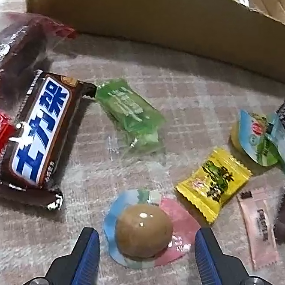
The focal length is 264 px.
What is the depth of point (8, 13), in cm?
13.2
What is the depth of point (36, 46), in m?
0.130
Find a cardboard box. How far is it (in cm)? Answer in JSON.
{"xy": [162, 10], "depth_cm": 14.5}
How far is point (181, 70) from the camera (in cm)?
18.2
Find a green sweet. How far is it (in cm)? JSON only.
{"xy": [130, 115], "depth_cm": 14.5}
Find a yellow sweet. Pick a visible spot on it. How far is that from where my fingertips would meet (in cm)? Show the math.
Where the fingertips would meet: at (148, 235), depth ≈ 13.1 cm
Yellow sweet: at (213, 179), depth ≈ 14.5 cm
Forward = object depth − fingertip depth = 14.5 − 13.1 = 1.4 cm
Right of the fingertips ≈ 3.7 cm
Down from the fingertips ≈ -2.7 cm
Distance = √(forward² + right² + down²) = √(1.4² + 3.7² + (-2.7)²) = 4.8 cm
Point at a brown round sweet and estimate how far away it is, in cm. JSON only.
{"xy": [143, 231], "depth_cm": 12.0}
